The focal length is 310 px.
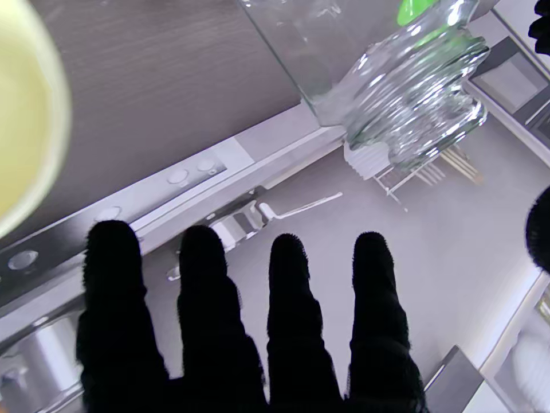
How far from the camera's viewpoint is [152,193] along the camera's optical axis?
0.435 m

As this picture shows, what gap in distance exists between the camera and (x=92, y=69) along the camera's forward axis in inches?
8.50

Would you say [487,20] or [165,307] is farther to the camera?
[487,20]

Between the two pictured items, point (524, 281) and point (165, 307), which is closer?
point (165, 307)

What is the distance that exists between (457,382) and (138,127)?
1.577 ft

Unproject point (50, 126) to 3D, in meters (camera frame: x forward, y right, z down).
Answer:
(0.113, -0.081, -0.029)

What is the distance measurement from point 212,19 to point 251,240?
267 millimetres

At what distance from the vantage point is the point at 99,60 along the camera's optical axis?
21.2 centimetres

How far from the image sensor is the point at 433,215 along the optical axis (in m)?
0.497

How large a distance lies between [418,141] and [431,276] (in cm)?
33.9

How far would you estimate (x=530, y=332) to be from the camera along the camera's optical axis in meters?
0.459

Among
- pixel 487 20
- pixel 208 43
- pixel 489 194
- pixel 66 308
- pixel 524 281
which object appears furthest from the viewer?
pixel 487 20

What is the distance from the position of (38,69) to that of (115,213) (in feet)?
1.105

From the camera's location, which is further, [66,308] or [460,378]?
[460,378]

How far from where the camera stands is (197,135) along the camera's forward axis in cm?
41.6

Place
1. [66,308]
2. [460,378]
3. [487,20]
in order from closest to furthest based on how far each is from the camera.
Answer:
[66,308] → [460,378] → [487,20]

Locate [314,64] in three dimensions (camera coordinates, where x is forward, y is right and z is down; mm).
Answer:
(172, 22, -79)

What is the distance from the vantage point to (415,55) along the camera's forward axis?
0.156m

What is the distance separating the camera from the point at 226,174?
464mm

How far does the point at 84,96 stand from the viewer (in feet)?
0.766

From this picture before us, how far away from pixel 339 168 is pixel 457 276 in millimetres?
239

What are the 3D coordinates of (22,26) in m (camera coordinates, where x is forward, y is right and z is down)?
(0.103, -0.084, -0.059)

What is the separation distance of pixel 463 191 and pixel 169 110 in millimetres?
490
